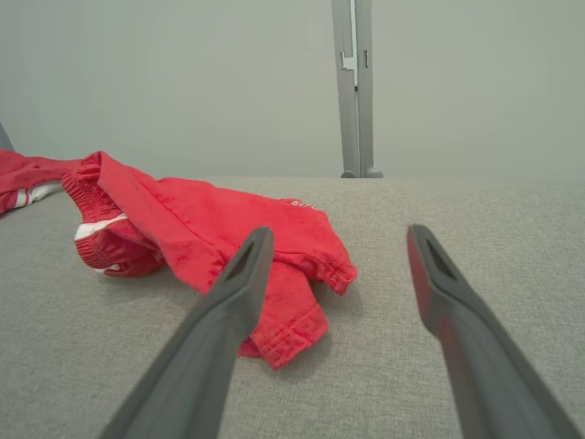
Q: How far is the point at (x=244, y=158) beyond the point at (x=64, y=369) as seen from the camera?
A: 61.5 centimeters
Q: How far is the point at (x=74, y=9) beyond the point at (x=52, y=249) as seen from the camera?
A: 38.7 centimeters
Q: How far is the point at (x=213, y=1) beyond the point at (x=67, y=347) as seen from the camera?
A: 42.5 centimeters
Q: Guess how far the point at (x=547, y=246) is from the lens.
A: 28.4 centimeters
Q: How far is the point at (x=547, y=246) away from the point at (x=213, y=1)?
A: 74.4 centimeters
